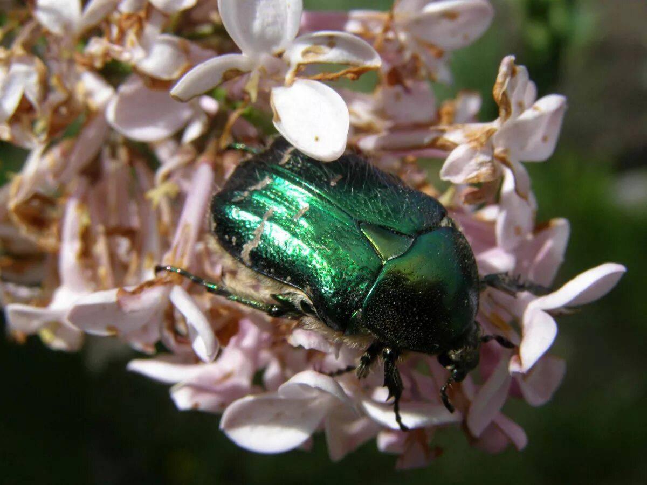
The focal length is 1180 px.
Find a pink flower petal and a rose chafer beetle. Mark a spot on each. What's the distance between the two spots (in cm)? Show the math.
Pink flower petal: pixel (272, 421), depth ≈ 6.5 cm
Rose chafer beetle: pixel (353, 260), depth ≈ 6.1 cm
Offset across the image ≈ 1.0 cm
Depth offset = 6.5 − 6.1 = 0.4 cm
Straight-line distance = √(offset across the image² + depth offset²) = √(1.0² + 0.4²) = 1.1 cm
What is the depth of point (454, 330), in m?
0.061
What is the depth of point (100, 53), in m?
0.064
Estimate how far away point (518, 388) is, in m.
0.066
